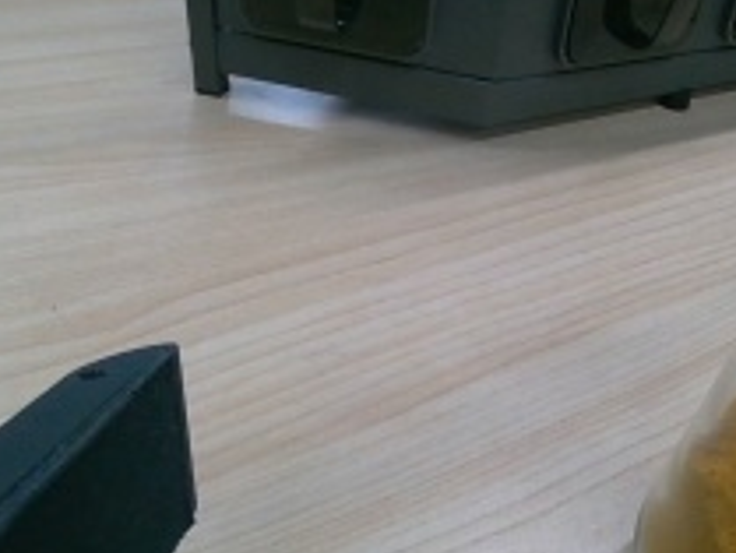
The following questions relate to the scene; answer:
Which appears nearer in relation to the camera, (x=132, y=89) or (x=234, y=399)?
(x=234, y=399)

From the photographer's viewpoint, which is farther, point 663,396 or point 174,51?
point 174,51

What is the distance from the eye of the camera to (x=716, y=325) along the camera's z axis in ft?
0.975

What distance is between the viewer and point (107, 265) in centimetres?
31.2

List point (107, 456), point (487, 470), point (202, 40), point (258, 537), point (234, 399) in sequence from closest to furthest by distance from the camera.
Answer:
point (107, 456) → point (258, 537) → point (487, 470) → point (234, 399) → point (202, 40)

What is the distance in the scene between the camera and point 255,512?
0.219 m

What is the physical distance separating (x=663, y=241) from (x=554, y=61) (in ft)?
0.390

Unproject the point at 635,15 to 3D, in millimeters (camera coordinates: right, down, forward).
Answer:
(144, -140, 407)

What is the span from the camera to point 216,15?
41.8cm

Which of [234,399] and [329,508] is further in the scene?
[234,399]

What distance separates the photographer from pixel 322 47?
413 millimetres

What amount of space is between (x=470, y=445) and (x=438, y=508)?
1.10 inches

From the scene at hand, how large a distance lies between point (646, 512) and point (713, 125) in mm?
336

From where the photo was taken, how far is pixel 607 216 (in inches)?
14.24

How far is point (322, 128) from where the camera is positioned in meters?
0.422

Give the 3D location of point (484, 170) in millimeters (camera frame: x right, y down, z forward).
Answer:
(60, -54, 392)

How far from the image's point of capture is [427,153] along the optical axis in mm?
406

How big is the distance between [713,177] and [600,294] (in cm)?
14.2

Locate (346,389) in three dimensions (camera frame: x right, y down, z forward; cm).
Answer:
(-0.7, 3.9, 26.1)

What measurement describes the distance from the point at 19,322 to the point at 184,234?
0.076 m

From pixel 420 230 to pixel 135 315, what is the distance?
0.413 ft

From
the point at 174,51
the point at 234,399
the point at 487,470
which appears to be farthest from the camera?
the point at 174,51

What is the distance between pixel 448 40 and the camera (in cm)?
39.0
